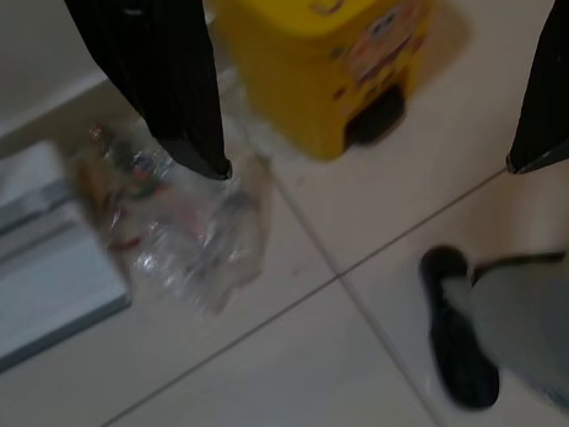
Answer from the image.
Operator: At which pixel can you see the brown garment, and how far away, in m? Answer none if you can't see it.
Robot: none
Operator: Along the viewing direction, how far away is the spot at column 196, row 361? Use m.
Robot: 0.564
Operator: Estimate how far from the lens the yellow bin at column 326, row 21 is. Use m. Answer none if you can't see it.
Robot: 0.353
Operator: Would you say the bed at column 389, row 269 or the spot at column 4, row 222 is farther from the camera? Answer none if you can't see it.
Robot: none
